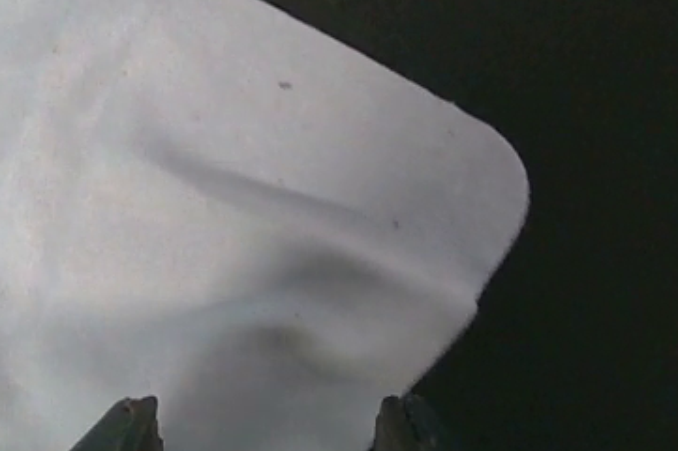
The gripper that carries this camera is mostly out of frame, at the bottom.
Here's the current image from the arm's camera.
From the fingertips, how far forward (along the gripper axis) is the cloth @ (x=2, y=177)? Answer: Roughly 3.5 cm.
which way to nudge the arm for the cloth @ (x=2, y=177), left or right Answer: Going by the photo, left.
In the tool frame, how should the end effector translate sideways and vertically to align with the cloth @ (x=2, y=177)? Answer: Shift 4.3 cm to the left and 2.0 cm up.
